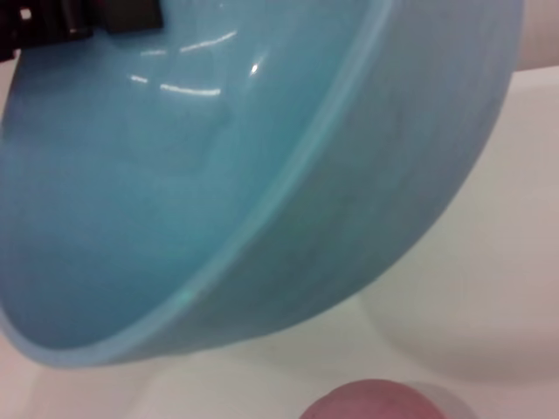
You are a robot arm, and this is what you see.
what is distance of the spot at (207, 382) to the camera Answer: That's 0.306 meters.
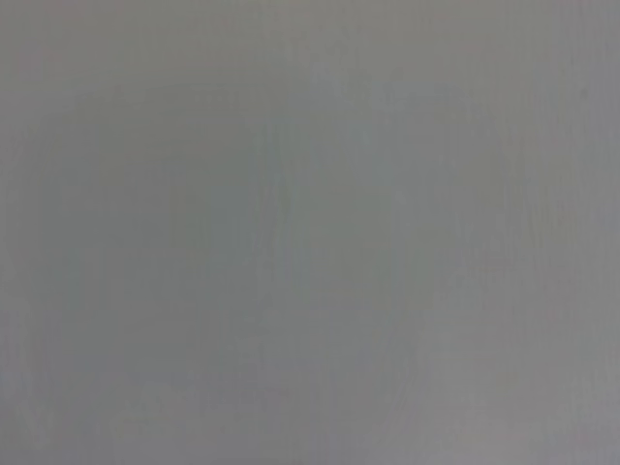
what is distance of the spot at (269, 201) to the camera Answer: That's 0.425 meters.
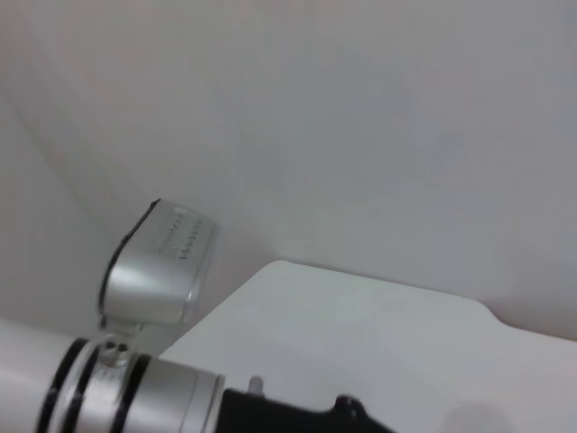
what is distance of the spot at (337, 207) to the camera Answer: That's 0.609 meters.
